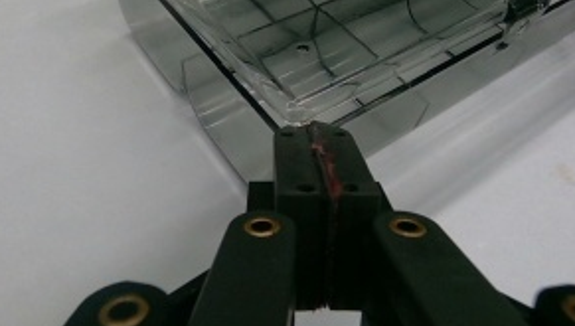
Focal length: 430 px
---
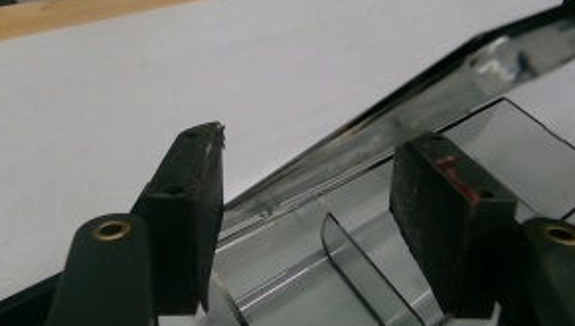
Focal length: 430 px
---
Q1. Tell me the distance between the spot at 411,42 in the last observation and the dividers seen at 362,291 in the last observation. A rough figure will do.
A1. approximately 22 centimeters

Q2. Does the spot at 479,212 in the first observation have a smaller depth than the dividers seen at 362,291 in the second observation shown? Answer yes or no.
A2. yes

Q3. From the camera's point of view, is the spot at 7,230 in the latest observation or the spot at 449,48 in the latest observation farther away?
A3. the spot at 449,48 in the latest observation

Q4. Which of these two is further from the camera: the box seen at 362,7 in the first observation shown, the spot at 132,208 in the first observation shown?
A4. the box seen at 362,7 in the first observation shown

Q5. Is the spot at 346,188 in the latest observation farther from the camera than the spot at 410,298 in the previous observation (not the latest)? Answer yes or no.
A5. yes

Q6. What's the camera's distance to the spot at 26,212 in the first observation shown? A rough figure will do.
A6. approximately 14 centimeters

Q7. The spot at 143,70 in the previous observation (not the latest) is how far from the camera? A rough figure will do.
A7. approximately 18 centimeters

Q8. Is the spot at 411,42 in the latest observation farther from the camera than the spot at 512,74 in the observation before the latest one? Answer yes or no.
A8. yes

